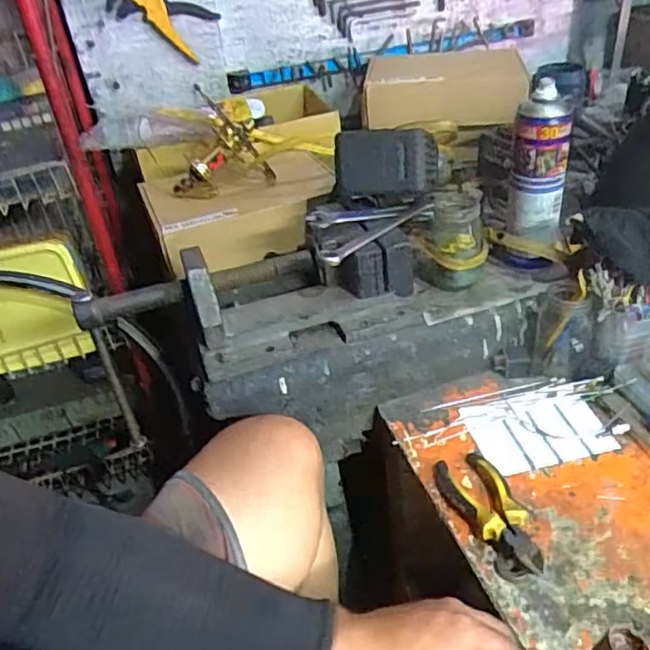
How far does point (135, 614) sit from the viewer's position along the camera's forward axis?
1.485ft

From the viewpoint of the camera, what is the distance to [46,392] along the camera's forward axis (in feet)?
4.29

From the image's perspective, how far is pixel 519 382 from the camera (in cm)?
73.2

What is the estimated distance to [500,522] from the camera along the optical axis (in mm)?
546

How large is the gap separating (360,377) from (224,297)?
0.636ft

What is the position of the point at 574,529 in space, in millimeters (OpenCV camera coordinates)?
(234, 191, 561)

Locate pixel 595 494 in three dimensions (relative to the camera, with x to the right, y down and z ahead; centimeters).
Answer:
(26.6, 16.7, 58.8)

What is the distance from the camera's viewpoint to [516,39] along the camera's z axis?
1.28 metres

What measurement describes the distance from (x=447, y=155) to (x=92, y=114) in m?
0.60

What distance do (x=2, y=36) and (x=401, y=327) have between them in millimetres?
839

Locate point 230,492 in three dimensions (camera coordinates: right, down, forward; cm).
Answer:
(-8.7, 15.5, 57.8)

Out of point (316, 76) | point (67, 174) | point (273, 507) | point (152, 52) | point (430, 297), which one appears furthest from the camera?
point (316, 76)

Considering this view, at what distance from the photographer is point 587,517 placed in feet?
1.87

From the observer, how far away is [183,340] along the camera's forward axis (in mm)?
991

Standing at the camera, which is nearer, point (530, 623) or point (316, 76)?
point (530, 623)

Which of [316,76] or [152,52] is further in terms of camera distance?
[316,76]

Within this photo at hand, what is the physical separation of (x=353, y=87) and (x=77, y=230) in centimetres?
61.6

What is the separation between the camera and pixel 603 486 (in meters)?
0.59

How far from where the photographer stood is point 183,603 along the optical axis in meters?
0.46

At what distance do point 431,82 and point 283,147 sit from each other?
272 mm

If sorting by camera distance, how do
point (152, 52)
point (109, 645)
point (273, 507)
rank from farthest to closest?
point (152, 52), point (273, 507), point (109, 645)

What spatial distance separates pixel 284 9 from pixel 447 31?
1.106ft

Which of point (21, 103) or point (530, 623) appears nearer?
point (530, 623)
